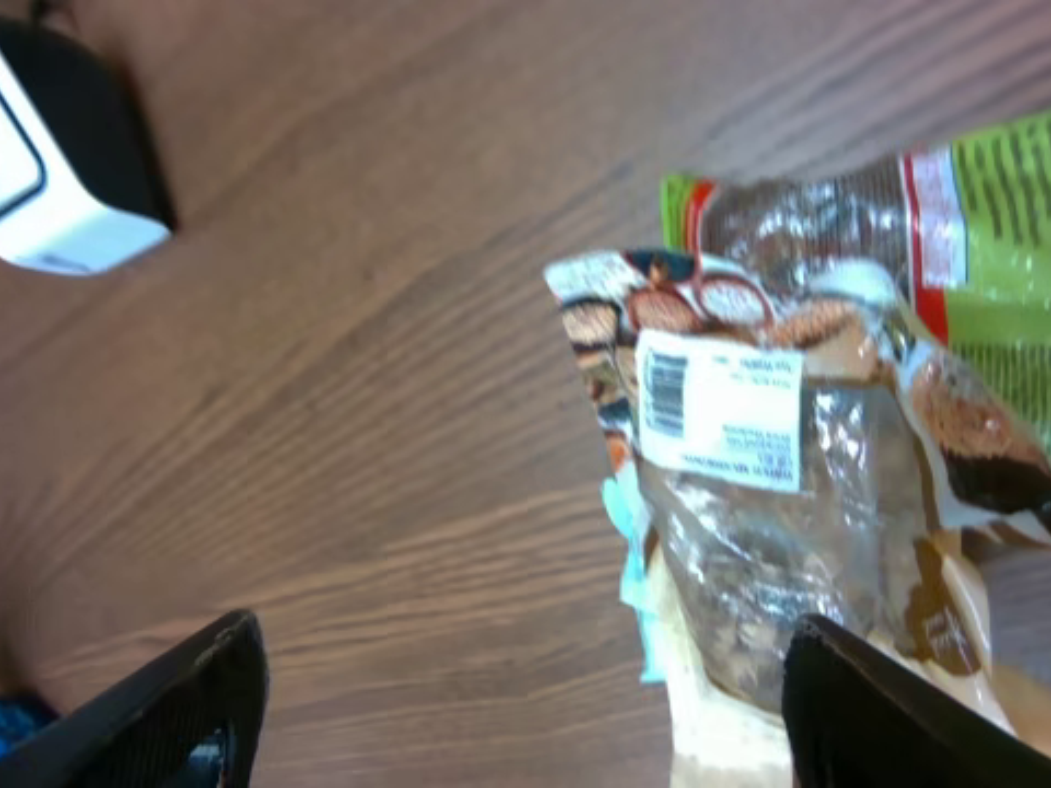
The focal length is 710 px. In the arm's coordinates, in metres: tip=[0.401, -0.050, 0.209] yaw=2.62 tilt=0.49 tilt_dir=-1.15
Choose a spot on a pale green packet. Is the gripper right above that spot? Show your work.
Pale green packet: pixel (1045, 226)
Spot straight below the gripper: (734, 407)
Error right in the image: about 0.091 m
Error up in the image: about 0.068 m
Image right, in the arm's axes = (cos(yaw), sin(yaw)) = (cos(2.62), sin(2.62)) = (-0.867, 0.498)
Image up, in the arm's axes = (-sin(yaw), cos(yaw)) = (-0.498, -0.867)
Move = error right * image right + error up * image up = 0.091 * (-0.867, 0.498) + 0.068 * (-0.498, -0.867) = (-0.113, -0.014) m
Target = tip + move = (0.401, -0.050) + (-0.113, -0.014) = (0.288, -0.064) m
Distance to move = sqrt((-0.113)^2 + (-0.014)^2) = 0.114 m
Lined up (within 0.02 m)? 0.114 >= 0.02, so no
